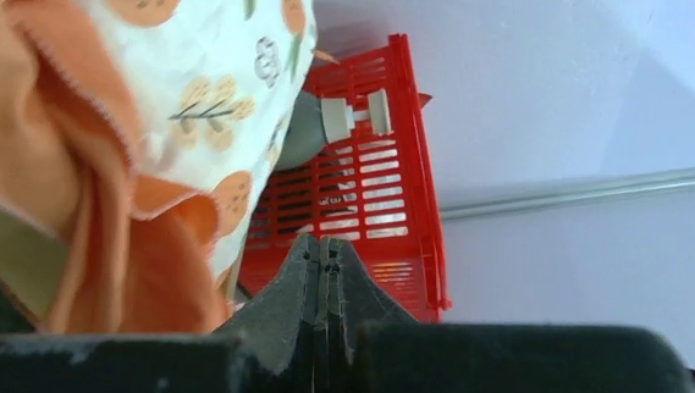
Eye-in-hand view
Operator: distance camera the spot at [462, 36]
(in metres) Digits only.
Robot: 0.698
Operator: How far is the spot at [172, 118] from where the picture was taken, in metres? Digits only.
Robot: 0.217
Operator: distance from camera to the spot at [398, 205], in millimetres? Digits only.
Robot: 567
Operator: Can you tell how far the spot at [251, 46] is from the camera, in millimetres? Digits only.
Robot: 239
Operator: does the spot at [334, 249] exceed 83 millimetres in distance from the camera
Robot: Yes.
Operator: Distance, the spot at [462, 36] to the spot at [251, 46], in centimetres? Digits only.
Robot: 52.0
